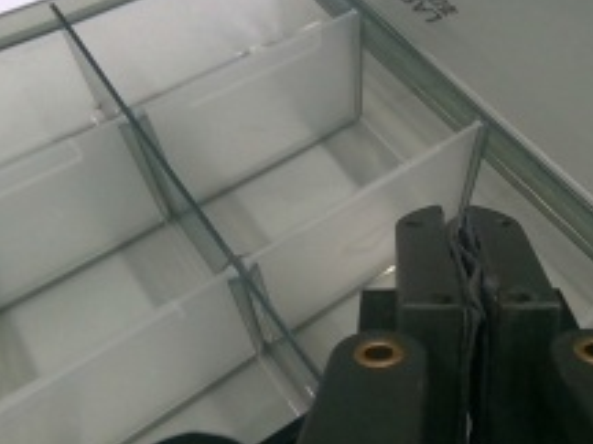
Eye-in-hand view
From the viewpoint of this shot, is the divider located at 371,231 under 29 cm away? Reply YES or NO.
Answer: YES
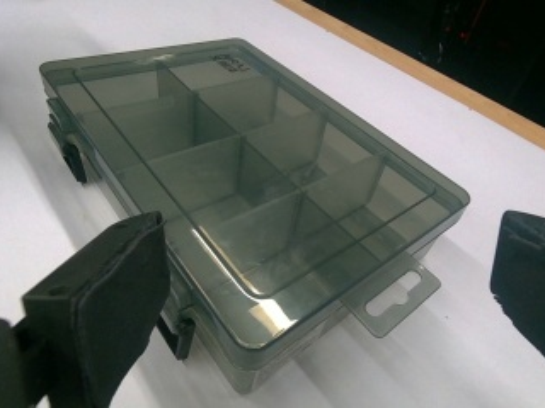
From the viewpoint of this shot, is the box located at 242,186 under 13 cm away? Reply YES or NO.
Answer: NO
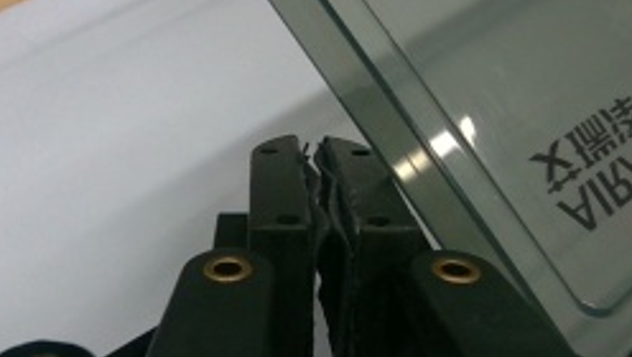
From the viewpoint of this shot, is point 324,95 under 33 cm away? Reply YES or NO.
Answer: YES
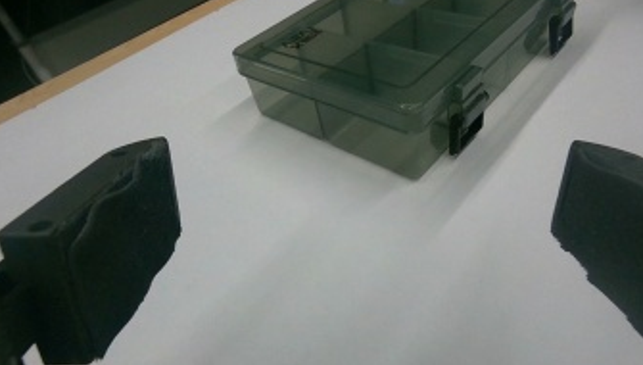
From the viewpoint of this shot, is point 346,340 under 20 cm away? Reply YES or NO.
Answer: YES
